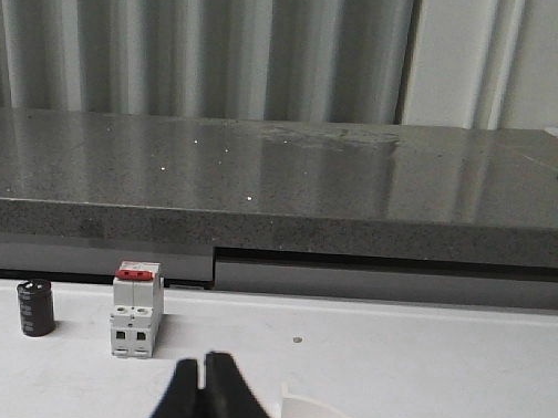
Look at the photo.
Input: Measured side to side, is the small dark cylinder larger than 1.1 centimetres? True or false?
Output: True
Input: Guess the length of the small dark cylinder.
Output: 5.2 centimetres
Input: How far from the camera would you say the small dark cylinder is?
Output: 48.8 centimetres
